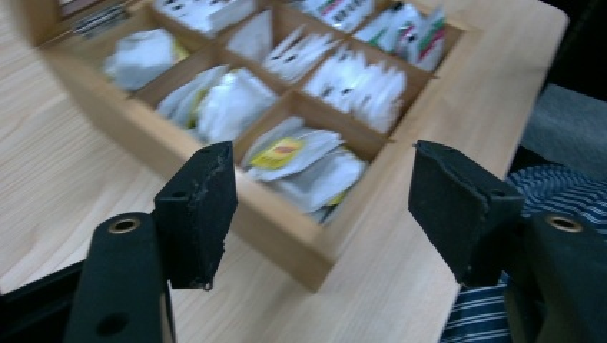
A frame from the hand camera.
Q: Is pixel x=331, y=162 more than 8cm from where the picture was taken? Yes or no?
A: yes
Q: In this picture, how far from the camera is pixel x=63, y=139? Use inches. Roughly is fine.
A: about 10in
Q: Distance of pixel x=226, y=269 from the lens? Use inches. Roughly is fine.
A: about 8in
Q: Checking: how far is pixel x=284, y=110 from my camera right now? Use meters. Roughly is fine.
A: about 0.20m
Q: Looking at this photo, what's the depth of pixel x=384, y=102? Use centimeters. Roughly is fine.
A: about 21cm
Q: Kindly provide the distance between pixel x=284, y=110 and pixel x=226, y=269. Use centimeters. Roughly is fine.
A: about 11cm
